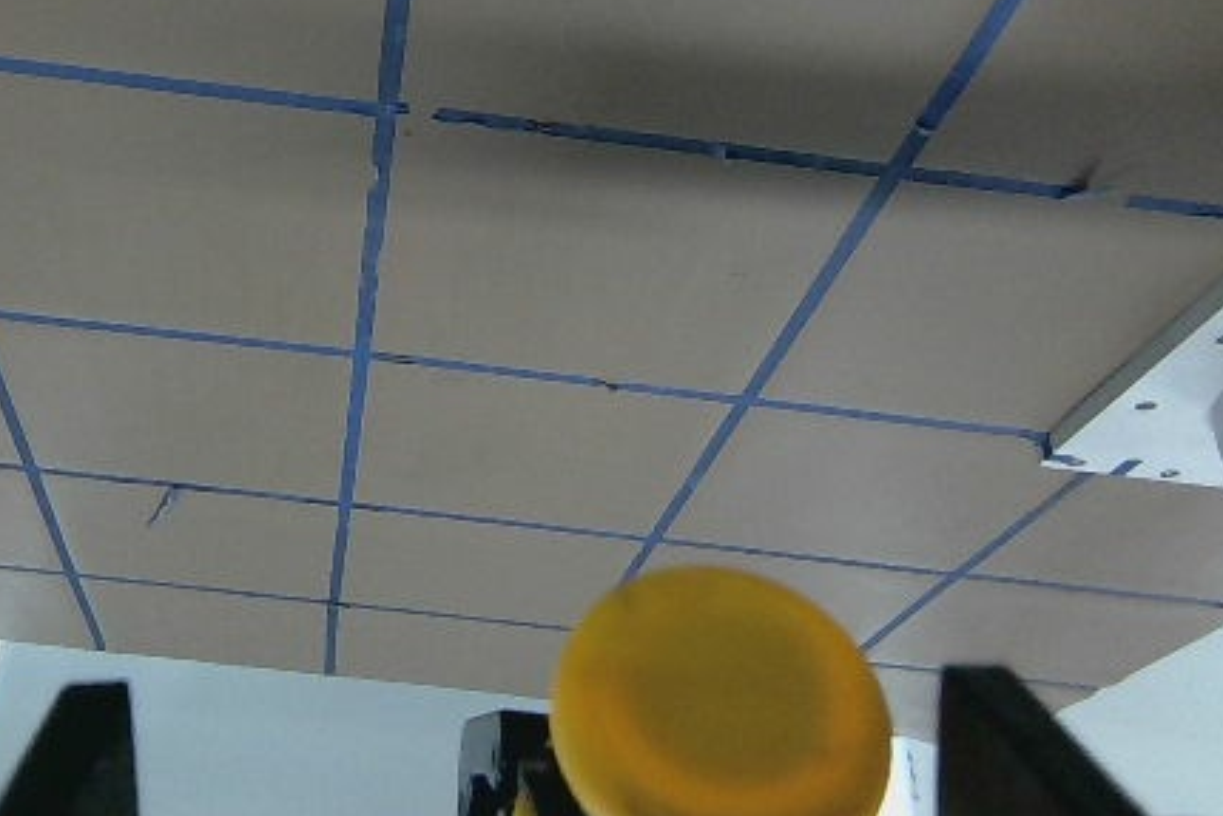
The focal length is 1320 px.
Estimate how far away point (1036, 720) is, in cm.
13.1
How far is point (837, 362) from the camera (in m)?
0.77
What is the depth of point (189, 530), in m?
1.08
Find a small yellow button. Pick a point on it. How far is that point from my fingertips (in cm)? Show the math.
Where the fingertips would meet: at (529, 713), depth ≈ 16.0 cm
Small yellow button: at (718, 712), depth ≈ 21.8 cm
Ahead = object depth − fingertip depth = 21.8 − 16.0 = 5.8 cm
Right of the fingertips ≈ 3.5 cm
Down from the fingertips ≈ 2.2 cm
Straight-line distance = √(ahead² + right² + down²) = √(5.8² + 3.5² + 2.2²) = 7.1 cm
